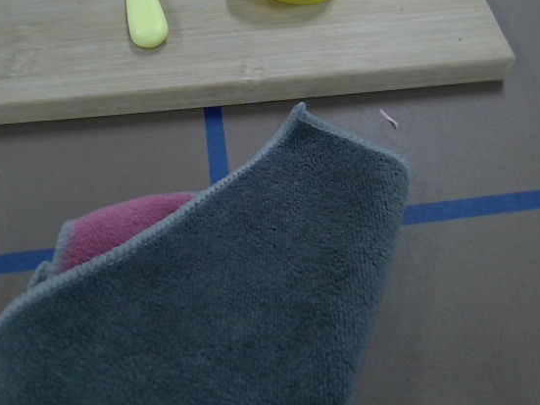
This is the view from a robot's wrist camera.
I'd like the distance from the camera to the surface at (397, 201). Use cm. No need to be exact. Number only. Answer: 20
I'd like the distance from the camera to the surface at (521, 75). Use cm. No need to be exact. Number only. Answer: 26
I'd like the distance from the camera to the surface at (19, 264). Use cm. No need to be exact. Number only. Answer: 21
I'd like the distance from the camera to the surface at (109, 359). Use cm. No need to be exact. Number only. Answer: 17
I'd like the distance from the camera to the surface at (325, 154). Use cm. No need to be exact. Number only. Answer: 23
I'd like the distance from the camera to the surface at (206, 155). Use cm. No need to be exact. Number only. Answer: 24
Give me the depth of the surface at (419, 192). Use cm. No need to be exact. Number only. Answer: 23
